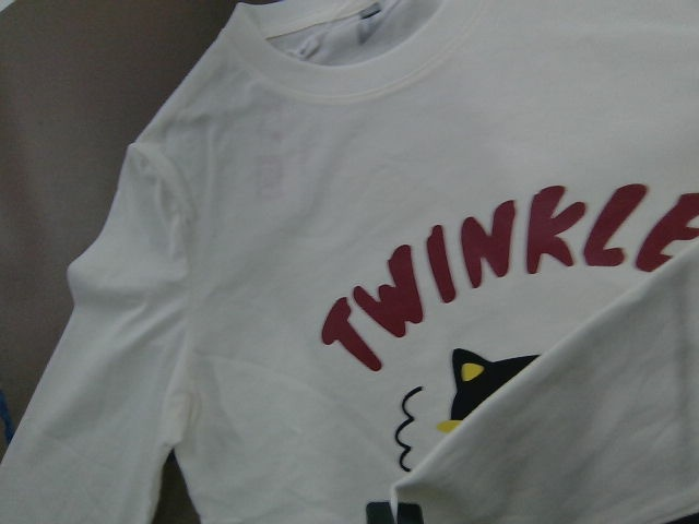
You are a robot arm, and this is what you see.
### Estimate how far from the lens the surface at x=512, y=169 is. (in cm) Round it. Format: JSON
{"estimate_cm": 29}

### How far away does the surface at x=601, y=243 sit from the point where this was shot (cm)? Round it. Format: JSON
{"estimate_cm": 28}

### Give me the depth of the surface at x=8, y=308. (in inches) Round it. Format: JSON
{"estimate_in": 17}

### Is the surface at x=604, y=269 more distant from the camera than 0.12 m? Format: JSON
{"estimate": true}

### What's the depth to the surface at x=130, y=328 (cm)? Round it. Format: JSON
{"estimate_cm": 38}

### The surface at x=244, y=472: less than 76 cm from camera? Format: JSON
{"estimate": true}

